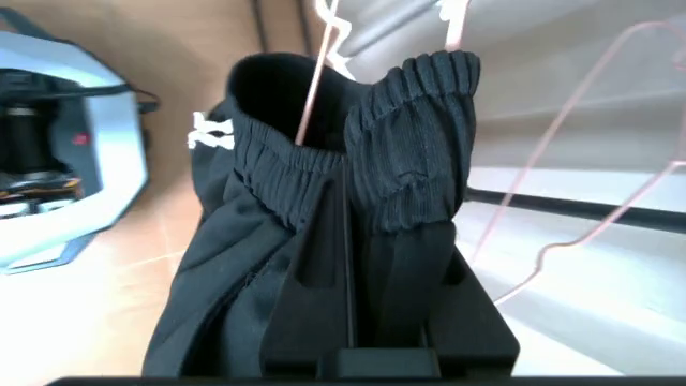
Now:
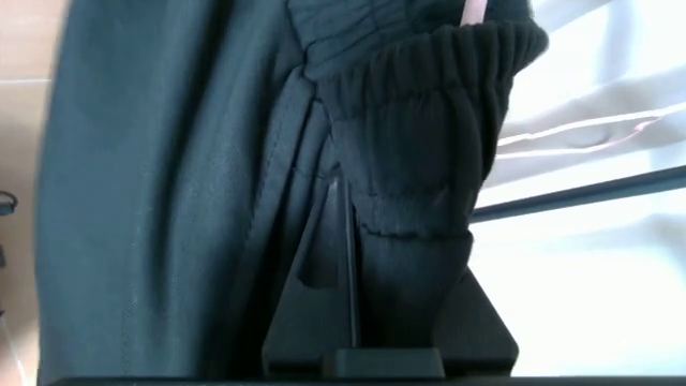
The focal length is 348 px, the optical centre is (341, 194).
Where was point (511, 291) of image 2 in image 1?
[553, 270]
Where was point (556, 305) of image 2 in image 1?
[591, 295]
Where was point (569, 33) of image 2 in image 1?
out of view
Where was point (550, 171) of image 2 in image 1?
[623, 170]
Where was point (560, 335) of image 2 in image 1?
[586, 321]
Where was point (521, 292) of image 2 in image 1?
[561, 273]
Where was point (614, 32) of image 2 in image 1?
out of view
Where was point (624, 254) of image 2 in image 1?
[672, 272]
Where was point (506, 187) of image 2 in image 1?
[574, 173]
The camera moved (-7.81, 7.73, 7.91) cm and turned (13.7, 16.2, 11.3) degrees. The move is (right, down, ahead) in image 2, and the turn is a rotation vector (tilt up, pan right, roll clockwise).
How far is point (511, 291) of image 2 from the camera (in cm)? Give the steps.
Match in image 1: (553, 270)
Lens distortion: small
Without the rotation = (553, 270) rotated by (-13.7, -16.2, -11.3) degrees = (462, 315)
Shift in x = 462 - 511 = -49 px
Pixels from centre = 462 - 341 = 121 px
Depth = (focal length · move right - pixels from centre · move ahead) / shift = (348 · (-7.81) - 121 · 7.91) / (-49) = (-2717.88 - 957.11) / (-49) = -3674.99 / (-49) = 75.0 cm
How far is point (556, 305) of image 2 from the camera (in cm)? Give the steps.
Match in image 1: (591, 295)
Lens distortion: small
Without the rotation = (591, 295) rotated by (-13.7, -16.2, -11.3) degrees = (498, 329)
Shift in x = 498 - 556 = -58 px
Pixels from centre = 498 - 341 = 157 px
Depth = (focal length · move right - pixels from centre · move ahead) / shift = (348 · (-7.81) - 157 · 7.91) / (-58) = (-2717.88 - 1241.87) / (-58) = -3959.75 / (-58) = 68.3 cm
